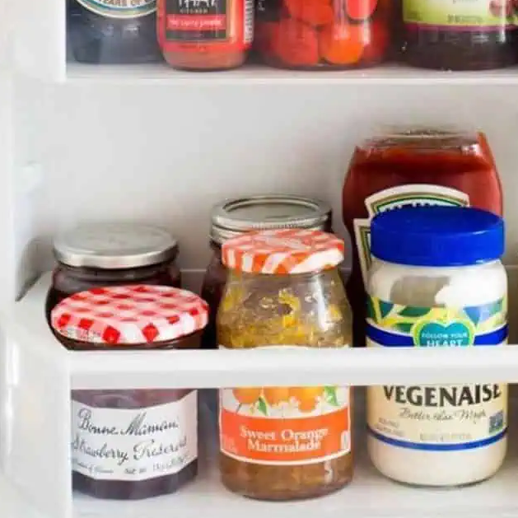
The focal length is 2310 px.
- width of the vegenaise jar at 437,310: 7.0 centimetres
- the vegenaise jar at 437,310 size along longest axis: 14.0 centimetres
